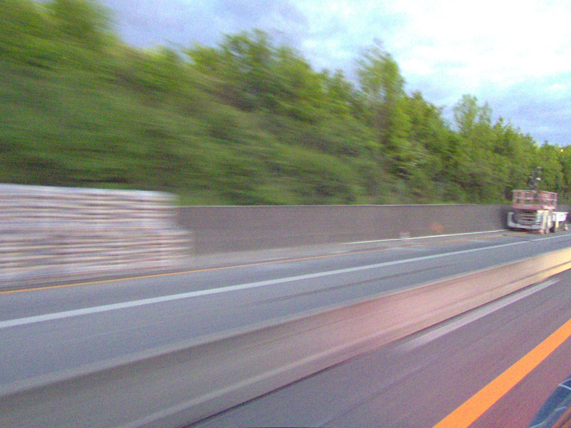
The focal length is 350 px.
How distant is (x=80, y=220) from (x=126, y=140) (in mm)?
4115

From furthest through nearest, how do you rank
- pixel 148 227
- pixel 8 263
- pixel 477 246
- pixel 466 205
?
pixel 466 205, pixel 477 246, pixel 148 227, pixel 8 263

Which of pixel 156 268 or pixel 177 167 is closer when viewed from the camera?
pixel 156 268

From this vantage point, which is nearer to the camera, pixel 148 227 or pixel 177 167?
pixel 148 227

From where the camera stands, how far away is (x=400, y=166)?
24.0 m

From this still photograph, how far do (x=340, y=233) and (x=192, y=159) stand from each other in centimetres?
636

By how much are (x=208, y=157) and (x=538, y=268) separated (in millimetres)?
10077

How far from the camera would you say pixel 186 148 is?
12.3 m

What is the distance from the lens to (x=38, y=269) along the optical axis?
764 cm

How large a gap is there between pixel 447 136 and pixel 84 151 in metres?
25.4

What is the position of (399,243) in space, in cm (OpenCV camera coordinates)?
(490, 120, 1528)

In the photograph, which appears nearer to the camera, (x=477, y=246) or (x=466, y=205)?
(x=477, y=246)

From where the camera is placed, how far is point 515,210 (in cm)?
2617

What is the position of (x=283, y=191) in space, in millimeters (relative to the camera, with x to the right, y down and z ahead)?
(-53, -835, 13695)

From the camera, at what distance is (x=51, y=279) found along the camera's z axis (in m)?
6.85

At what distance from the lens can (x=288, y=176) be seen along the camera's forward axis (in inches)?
574

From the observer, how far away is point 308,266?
9245 millimetres

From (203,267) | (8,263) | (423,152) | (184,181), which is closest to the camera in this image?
(8,263)

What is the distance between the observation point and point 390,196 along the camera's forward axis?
21048 mm

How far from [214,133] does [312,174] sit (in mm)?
4556

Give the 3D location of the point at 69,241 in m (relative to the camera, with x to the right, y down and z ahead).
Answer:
(-4.31, 0.53, 7.07)

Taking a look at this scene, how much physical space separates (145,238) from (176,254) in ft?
5.77

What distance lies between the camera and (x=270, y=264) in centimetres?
956
